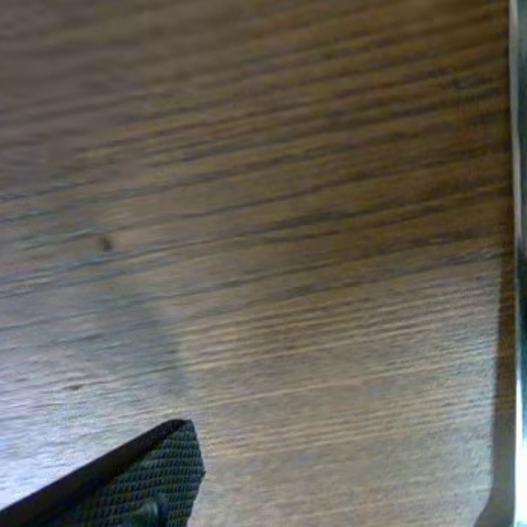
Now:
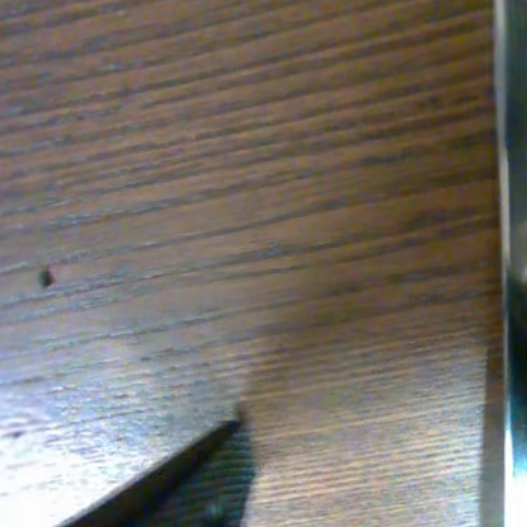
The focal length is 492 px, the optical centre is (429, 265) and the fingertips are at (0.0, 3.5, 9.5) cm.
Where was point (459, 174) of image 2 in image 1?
[477, 148]
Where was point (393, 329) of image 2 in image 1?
[415, 289]
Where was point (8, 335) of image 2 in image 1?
[71, 296]
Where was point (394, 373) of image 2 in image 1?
[417, 329]
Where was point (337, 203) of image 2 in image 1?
[368, 174]
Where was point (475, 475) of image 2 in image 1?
[487, 422]
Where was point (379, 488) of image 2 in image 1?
[402, 434]
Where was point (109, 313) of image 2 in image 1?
[165, 275]
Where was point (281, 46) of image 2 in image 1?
[320, 33]
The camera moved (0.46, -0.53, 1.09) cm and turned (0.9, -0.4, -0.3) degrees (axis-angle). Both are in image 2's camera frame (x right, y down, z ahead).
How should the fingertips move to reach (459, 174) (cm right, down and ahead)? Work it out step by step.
In image 1: (477, 148)
Lens distortion: small
Corrected for the turn = (477, 148) rotated by (-0.9, 0.4, 0.3) degrees = (481, 156)
Disparity in x = 481 - 459 = 22 px
Pixels from centre = 481 - 429 = 52 px
Depth = (focal length · move right - pixels from centre · move ahead) / disparity = (492 · 0.46 - 52 · 1.09) / 22 = (226.32 - 56.68) / 22 = 169.64 / 22 = 7.7 cm
Right of the camera = (x - centre x) · depth / focal length = (459 - 429) · 7.7 / 492 = 0.5 cm
Down from the camera = (y - centre y) · depth / focal length = (174 - 265) · 7.7 / 492 = -1.4 cm
From the fingertips = (right, down, depth) - fingertips = (0.5, -1.4, 7.7) - (0.0, 3.5, 9.5) = (0.5, -4.9, -1.8) cm
Between the fingers? no
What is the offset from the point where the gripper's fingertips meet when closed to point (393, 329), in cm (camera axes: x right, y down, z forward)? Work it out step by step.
In image 1: (415, 289)
Lens distortion: small
Corrected for the turn = (415, 289) rotated by (-0.9, 0.4, 0.3) degrees = (418, 297)
Disparity in y = 297 - 329 = -32 px
Pixels from centre = 297 - 265 = 32 px
Depth = (focal length · move down - pixels from centre · move ahead) / disparity = (492 · (-0.53) - 32 · 1.09) / (-32) = (-260.76 - 34.88) / (-32) = -295.64 / (-32) = 9.2 cm
Right of the camera = (x - centre x) · depth / focal length = (393 - 429) · 9.2 / 492 = -0.7 cm
Down from the camera = (y - centre y) · depth / focal length = (329 - 265) · 9.2 / 492 = 1.2 cm
From the fingertips = (right, down, depth) - fingertips = (-0.7, 1.2, 9.2) - (0.0, 3.5, 9.5) = (-0.7, -2.3, -0.3) cm
Between the fingers? no
